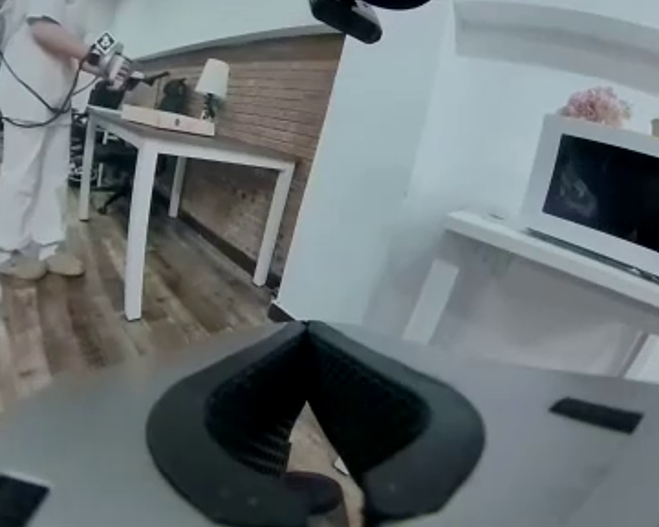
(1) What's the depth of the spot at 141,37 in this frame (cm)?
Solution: 213.3cm
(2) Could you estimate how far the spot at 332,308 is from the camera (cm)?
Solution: 114.8cm
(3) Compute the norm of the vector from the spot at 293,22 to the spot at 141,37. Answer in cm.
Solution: 274.7cm
